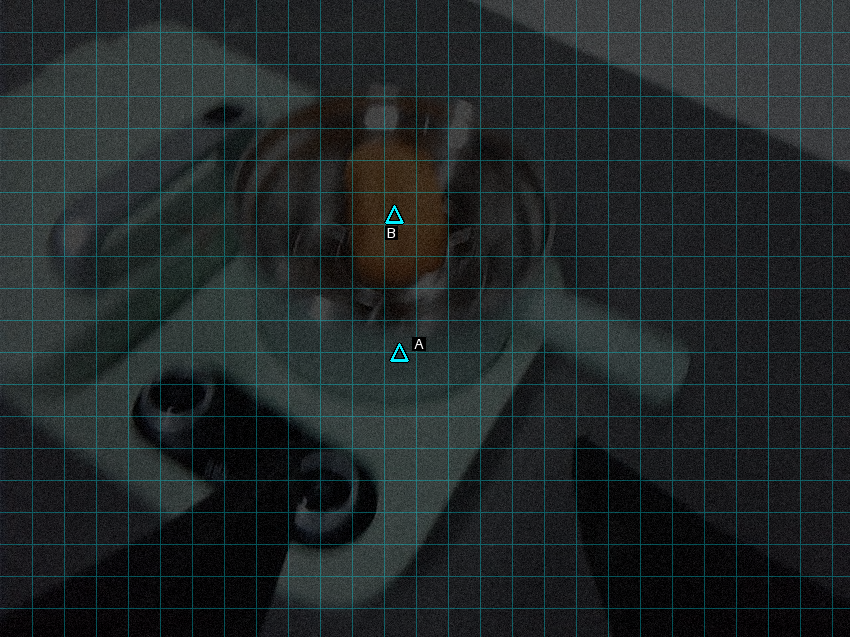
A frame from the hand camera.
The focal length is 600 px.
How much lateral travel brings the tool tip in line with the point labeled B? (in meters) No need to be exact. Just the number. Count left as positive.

0.02

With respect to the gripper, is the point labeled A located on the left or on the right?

left

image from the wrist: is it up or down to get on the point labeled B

up

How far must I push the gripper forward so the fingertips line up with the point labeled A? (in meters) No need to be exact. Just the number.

0.14

